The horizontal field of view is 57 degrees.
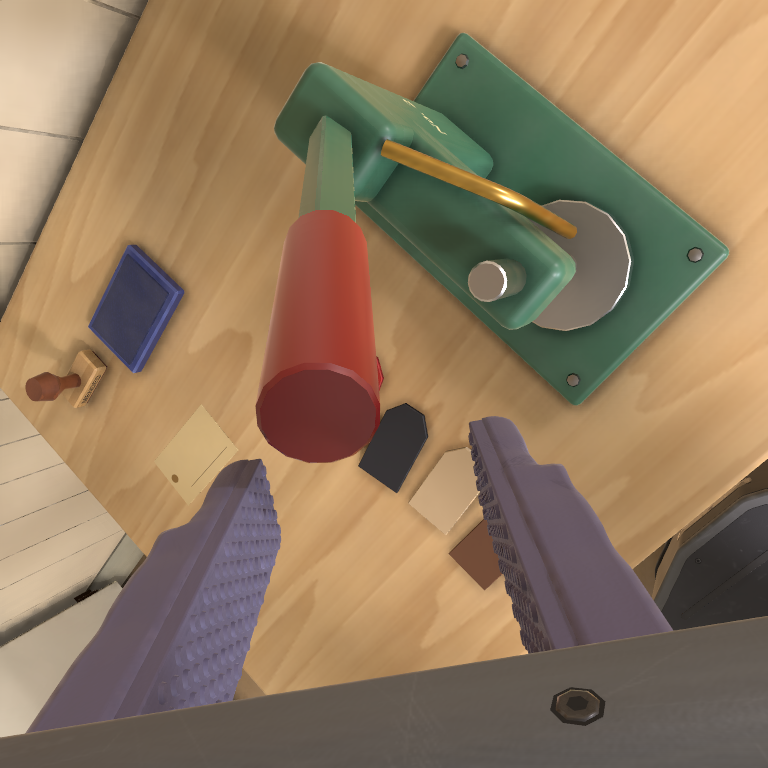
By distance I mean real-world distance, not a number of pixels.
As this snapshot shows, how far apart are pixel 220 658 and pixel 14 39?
1.961ft

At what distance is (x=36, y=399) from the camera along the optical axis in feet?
2.133

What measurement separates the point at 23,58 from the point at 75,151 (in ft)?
0.391

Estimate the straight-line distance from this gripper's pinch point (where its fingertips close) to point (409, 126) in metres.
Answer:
0.230

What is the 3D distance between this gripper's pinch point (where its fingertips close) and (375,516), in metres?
0.419

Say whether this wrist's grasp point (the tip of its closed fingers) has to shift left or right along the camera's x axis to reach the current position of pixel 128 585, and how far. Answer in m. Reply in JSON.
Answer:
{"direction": "left", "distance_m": 0.043}

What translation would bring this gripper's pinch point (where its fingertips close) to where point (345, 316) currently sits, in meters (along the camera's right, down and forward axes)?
(-0.006, -0.041, -0.025)

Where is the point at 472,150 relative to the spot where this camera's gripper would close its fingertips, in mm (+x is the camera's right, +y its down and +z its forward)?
(58, -170, 253)

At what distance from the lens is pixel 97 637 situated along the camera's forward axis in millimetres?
111

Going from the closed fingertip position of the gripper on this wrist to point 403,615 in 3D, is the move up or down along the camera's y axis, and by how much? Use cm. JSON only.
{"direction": "down", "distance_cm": 17.2}

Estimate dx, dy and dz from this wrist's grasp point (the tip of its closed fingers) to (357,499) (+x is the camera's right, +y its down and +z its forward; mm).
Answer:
(-20, 73, 415)

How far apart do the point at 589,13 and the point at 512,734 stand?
1.607 feet

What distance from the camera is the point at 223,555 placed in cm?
13.7

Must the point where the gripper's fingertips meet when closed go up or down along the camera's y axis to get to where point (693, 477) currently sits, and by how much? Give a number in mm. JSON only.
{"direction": "down", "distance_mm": 38}

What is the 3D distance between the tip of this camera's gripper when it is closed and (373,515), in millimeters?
420

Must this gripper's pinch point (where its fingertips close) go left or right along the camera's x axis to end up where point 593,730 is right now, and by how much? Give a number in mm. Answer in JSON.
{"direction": "right", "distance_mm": 21}

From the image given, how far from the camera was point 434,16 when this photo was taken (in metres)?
0.495

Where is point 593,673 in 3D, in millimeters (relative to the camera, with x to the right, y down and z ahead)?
(20, 27, 67)

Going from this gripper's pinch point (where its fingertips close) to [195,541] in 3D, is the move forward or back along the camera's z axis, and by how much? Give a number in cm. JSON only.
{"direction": "back", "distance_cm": 4.6}

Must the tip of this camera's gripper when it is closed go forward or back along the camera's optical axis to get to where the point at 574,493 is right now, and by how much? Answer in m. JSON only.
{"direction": "back", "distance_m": 0.056}
